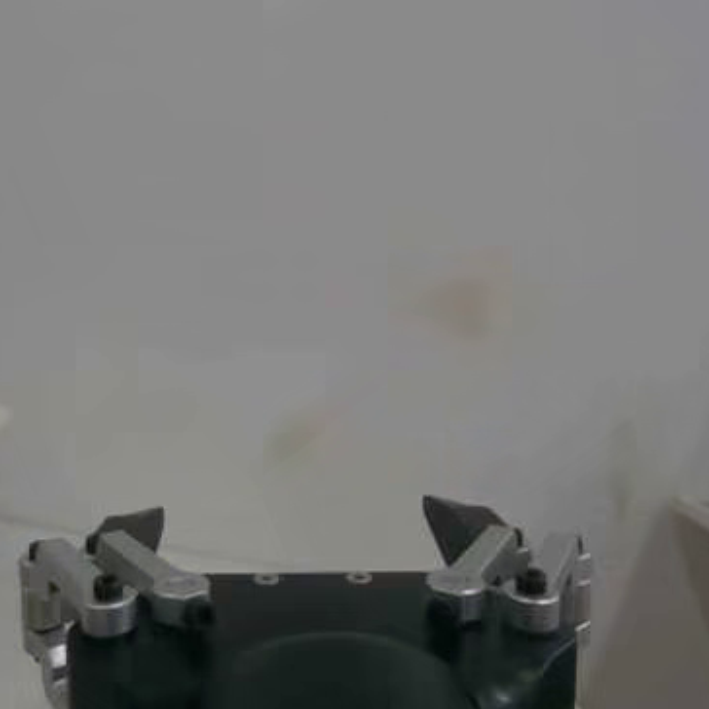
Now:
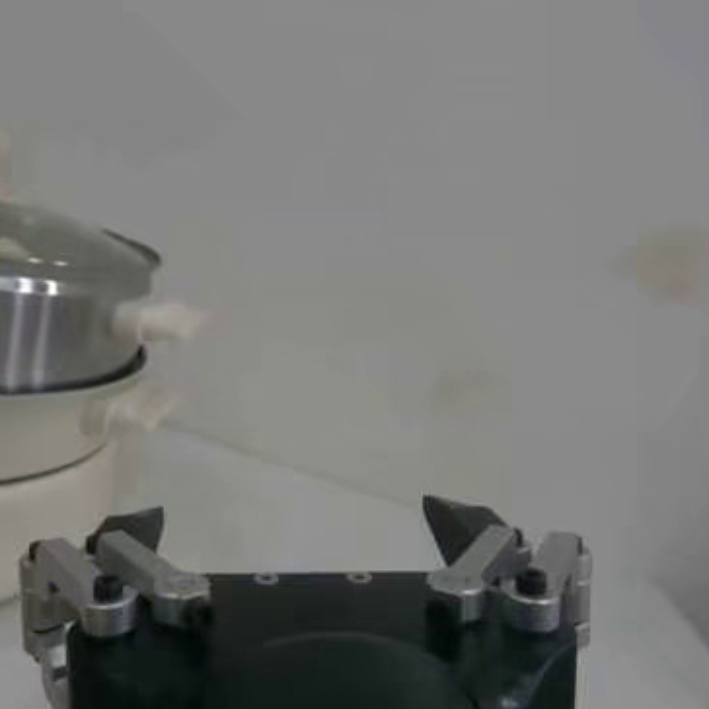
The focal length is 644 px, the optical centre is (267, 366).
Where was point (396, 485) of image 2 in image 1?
[249, 548]
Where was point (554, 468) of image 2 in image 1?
[392, 510]
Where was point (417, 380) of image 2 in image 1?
[256, 443]
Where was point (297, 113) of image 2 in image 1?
[110, 198]
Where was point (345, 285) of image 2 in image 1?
[176, 359]
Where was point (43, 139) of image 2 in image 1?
out of view
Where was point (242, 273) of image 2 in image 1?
[72, 357]
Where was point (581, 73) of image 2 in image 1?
[363, 150]
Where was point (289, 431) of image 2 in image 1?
[137, 509]
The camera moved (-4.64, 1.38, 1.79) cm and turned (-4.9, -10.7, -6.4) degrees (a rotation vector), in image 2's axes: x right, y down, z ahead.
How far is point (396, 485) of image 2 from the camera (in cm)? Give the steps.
Same point in image 1: (249, 548)
Lens distortion: small
With the camera's turn undone = (249, 548) rotated by (4.9, 10.7, 6.4) degrees = (352, 495)
Parallax in x = 352 - 396 = -44 px
Pixels from centre = 352 - 267 = 85 px
Depth = (focal length · move right - pixels from centre · move ahead) / parallax = (644 · (-4.64) - 85 · 1.79) / (-44) = (-2988.16 - 152.15) / (-44) = -3140.31 / (-44) = 71.4 cm
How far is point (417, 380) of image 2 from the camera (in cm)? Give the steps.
Same point in image 1: (256, 443)
Lens distortion: small
With the camera's turn undone = (256, 443) rotated by (4.9, 10.7, 6.4) degrees = (371, 393)
Parallax in x = 371 - 417 = -46 px
Pixels from centre = 371 - 267 = 104 px
Depth = (focal length · move right - pixels from centre · move ahead) / parallax = (644 · (-4.64) - 104 · 1.79) / (-46) = (-2988.16 - 186.16) / (-46) = -3174.32 / (-46) = 69.0 cm
